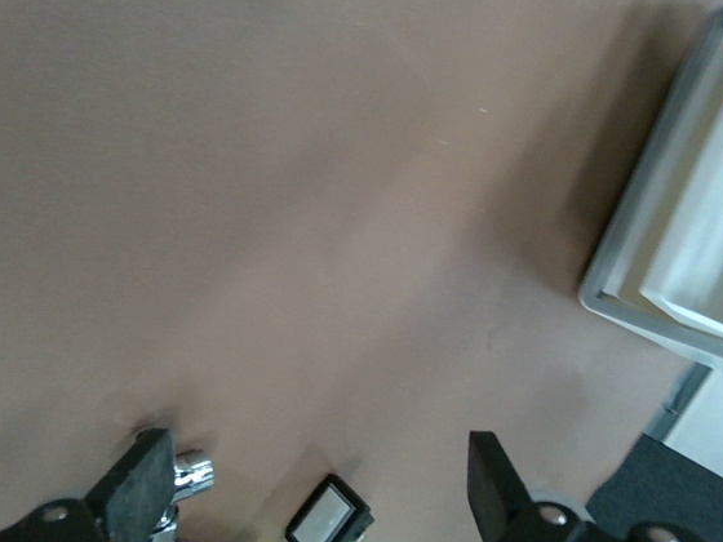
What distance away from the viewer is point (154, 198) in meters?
0.196

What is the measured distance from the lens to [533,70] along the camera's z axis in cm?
31.6

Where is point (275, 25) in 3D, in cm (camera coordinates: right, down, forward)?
(-3.5, -10.0, 20.2)

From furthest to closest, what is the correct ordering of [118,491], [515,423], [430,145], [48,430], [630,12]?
[515,423] → [630,12] → [430,145] → [48,430] → [118,491]

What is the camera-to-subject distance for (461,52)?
0.272m

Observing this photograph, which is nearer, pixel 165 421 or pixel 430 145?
pixel 165 421

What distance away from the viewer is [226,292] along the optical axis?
0.232 meters

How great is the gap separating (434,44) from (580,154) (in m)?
0.187

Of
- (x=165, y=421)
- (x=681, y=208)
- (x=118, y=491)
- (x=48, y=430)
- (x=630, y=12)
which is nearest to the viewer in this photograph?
(x=118, y=491)

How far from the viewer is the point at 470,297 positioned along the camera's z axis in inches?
14.23

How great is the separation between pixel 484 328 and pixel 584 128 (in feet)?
0.555

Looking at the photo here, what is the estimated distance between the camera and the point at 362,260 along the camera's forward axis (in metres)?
0.280

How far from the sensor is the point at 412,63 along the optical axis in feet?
0.832

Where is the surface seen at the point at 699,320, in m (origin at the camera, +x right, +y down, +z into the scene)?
(0.255, 0.038, 0.379)

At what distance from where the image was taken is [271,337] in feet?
0.849

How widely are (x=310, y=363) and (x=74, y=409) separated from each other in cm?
12.0

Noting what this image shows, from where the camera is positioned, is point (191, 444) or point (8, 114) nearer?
point (8, 114)

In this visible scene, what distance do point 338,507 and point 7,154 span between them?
0.264 m

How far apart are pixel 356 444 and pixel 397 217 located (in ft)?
0.520

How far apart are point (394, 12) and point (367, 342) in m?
0.182

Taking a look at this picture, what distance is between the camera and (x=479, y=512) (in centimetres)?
13.8

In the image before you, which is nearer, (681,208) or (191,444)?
(191,444)

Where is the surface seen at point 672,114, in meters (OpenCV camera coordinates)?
(0.266, -0.135, 0.430)
